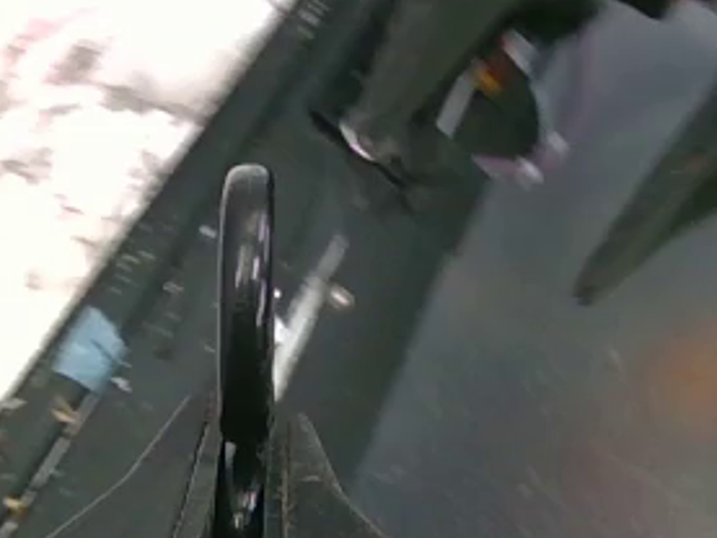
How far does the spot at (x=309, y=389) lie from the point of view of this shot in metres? about 0.476 metres
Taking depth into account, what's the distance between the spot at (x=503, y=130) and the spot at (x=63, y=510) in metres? about 0.354 metres
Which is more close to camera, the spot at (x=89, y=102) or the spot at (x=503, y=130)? the spot at (x=89, y=102)
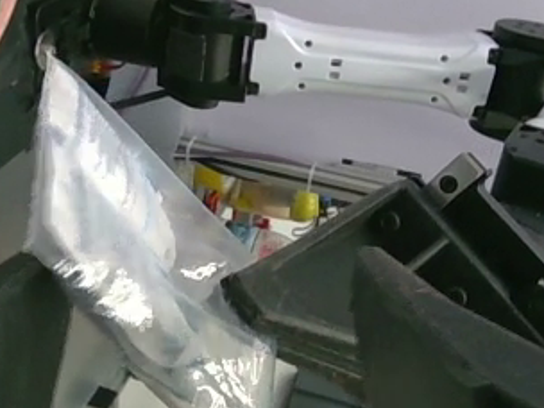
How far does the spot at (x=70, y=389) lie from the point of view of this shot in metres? about 0.758 metres
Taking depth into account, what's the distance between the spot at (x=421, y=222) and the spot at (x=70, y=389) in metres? about 0.633 metres
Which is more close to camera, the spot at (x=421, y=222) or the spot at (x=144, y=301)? the spot at (x=144, y=301)
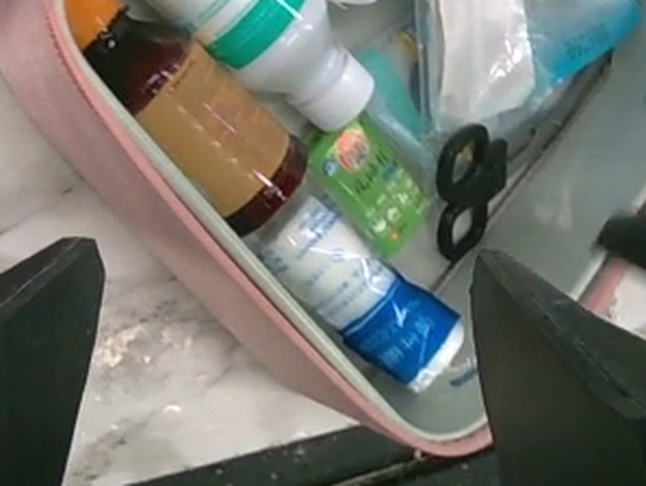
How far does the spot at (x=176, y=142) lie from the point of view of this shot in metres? about 0.272 metres
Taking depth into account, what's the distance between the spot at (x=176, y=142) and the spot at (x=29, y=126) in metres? about 0.060 metres
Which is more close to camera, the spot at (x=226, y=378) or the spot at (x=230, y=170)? the spot at (x=230, y=170)
